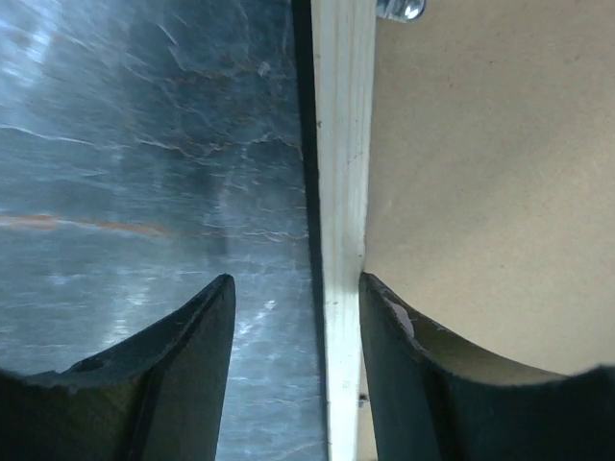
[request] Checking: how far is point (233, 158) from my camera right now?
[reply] Its depth is about 5 inches.
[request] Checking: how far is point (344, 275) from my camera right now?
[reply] Its depth is about 7 inches.
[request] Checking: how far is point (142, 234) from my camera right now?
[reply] Its depth is about 5 inches.
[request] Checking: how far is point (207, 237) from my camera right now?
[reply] Its depth is about 6 inches.
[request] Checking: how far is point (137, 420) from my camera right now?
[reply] Its depth is about 2 inches.
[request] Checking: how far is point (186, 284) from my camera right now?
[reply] Its depth is about 6 inches.
